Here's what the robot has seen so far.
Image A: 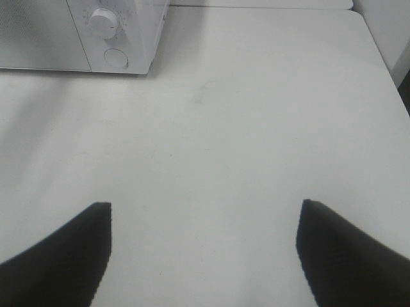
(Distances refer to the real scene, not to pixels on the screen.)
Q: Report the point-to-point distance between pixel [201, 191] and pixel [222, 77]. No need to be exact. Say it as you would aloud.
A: Twenty-two centimetres
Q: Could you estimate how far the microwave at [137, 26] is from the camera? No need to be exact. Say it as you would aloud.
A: Forty-six centimetres
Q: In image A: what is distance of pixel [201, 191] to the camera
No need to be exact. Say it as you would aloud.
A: Forty centimetres
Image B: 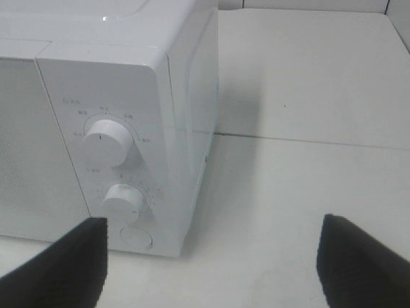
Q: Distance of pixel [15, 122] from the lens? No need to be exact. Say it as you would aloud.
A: Thirty-two centimetres
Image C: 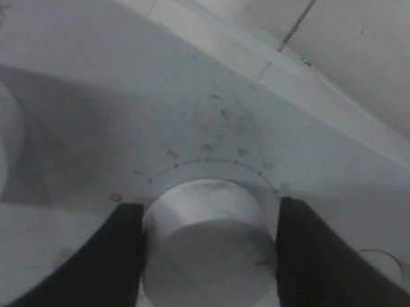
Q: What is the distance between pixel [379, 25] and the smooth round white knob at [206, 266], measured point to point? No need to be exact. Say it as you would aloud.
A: Twenty-four centimetres
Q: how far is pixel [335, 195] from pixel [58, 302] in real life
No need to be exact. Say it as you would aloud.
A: Nine centimetres
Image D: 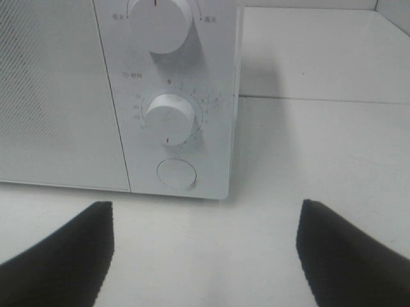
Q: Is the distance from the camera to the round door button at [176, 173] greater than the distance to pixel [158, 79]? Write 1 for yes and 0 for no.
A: 1
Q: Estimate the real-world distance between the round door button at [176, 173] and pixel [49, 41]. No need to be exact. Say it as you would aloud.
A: Fourteen centimetres
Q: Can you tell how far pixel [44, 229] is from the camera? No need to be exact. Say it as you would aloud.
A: Twenty-nine centimetres
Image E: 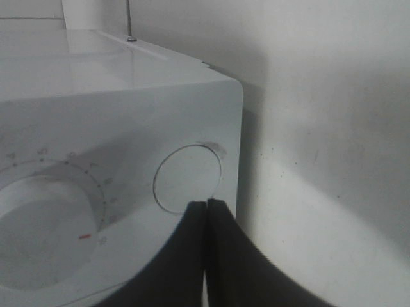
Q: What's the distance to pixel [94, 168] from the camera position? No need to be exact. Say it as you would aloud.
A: Thirteen centimetres
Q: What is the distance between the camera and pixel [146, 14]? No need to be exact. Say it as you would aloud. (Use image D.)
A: Nineteen centimetres
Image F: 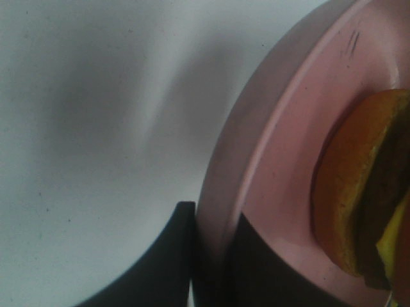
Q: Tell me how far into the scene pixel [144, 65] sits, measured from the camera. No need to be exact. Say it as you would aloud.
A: Twenty-one centimetres
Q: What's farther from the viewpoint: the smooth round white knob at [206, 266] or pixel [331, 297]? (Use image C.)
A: The smooth round white knob at [206, 266]
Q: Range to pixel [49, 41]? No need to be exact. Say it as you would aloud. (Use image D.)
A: Twenty-three centimetres
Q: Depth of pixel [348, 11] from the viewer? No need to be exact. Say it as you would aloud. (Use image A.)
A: Sixty-seven centimetres
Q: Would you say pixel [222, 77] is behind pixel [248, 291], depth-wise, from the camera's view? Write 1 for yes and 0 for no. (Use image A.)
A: 1
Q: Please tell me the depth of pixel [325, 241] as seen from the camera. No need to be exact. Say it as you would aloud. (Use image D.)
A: Ten centimetres
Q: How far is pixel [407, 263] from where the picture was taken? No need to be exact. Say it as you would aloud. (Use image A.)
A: Eight centimetres
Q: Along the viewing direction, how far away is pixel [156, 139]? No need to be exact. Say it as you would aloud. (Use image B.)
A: Thirty-one centimetres
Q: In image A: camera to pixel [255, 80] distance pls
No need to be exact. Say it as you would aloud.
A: Fifty-three centimetres
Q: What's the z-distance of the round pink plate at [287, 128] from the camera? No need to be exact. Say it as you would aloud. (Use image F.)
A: Fourteen centimetres
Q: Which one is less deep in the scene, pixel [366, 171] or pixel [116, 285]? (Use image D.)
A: Pixel [116, 285]
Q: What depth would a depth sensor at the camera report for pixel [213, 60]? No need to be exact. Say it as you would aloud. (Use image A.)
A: Fifty-seven centimetres
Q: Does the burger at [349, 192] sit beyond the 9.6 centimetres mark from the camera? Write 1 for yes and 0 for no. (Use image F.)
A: 1
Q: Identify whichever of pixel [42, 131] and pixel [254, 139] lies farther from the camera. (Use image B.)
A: Pixel [254, 139]
